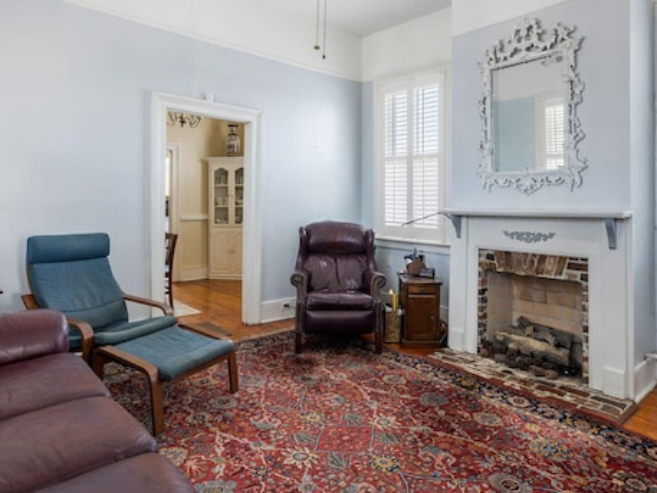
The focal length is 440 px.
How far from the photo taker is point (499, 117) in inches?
138

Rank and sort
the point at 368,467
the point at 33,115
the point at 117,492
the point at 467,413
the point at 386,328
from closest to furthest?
the point at 117,492 < the point at 368,467 < the point at 467,413 < the point at 33,115 < the point at 386,328

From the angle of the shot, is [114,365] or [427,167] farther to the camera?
[427,167]

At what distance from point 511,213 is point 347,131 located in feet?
8.31

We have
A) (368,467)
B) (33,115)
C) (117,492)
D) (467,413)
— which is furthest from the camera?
(33,115)

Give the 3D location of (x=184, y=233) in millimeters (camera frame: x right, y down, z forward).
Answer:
(-2343, -224, 7292)

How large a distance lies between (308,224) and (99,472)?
3483 millimetres

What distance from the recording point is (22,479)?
1.36 m

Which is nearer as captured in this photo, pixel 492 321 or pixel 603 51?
pixel 603 51

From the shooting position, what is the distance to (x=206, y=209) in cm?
750

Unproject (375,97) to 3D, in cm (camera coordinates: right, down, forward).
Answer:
(57, -179, 512)

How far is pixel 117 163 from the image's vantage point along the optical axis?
372 centimetres

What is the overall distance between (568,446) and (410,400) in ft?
3.07

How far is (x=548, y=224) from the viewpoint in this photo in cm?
321

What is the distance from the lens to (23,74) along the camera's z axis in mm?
3236

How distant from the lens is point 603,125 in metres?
2.89

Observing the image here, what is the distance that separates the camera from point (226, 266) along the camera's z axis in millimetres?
7415

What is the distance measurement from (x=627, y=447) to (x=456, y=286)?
1.78 metres

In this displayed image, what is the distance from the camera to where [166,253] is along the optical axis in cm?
444

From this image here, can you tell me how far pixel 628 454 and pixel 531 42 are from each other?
111 inches

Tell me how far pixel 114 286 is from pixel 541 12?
12.6ft

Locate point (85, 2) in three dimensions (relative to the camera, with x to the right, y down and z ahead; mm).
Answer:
(-1905, -1925, 3443)

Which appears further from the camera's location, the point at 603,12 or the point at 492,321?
the point at 492,321
